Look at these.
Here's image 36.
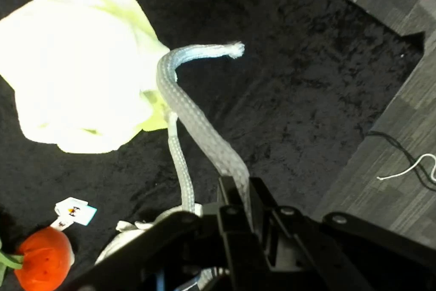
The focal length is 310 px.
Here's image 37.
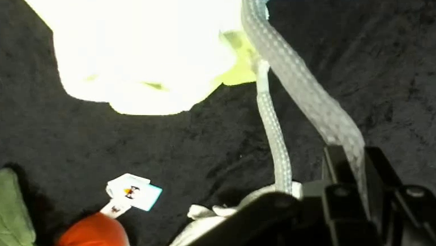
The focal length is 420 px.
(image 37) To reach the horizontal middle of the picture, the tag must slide right.
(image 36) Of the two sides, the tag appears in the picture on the left.
